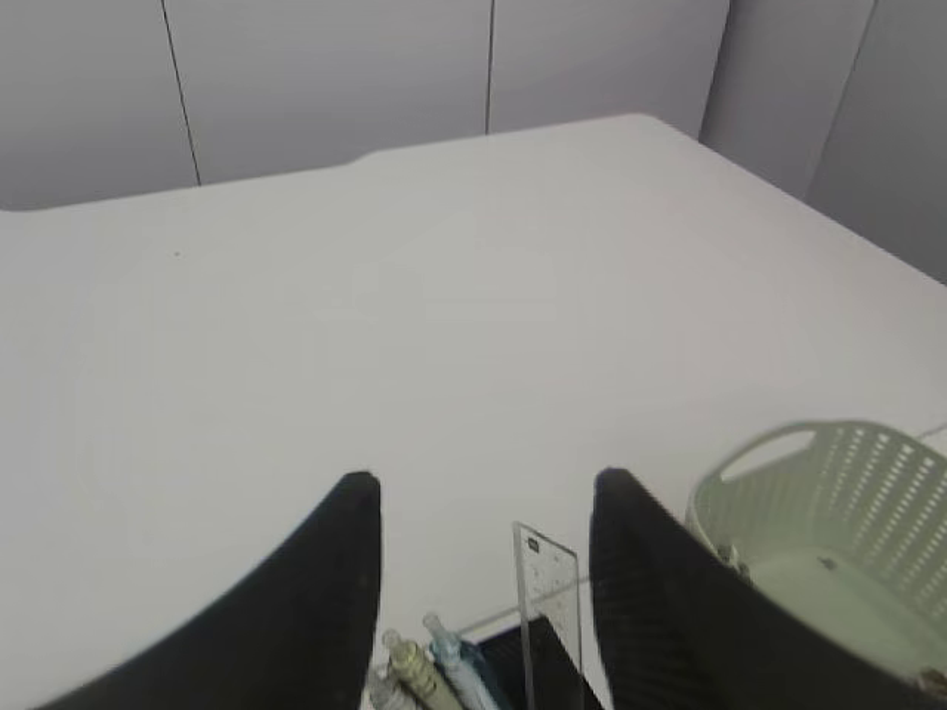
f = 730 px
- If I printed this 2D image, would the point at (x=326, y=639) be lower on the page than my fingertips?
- Yes.
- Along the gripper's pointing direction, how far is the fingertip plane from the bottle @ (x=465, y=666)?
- 9.1 cm.
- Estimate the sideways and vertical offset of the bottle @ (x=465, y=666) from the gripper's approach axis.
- Left 0.6 cm / down 12.3 cm.
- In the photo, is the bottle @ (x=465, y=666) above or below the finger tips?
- Below.
